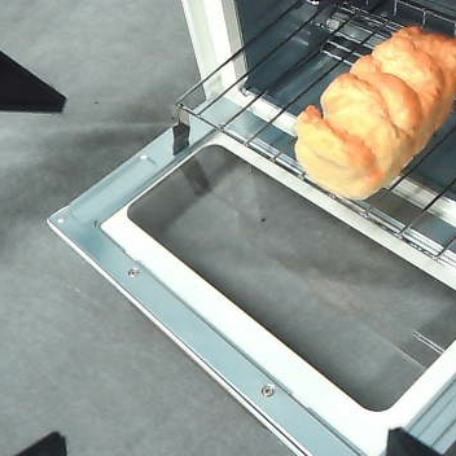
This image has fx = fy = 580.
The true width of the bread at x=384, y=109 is 2.2 inches.
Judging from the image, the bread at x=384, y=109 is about 4.1 inches long.
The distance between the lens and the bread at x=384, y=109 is 11.6 inches.
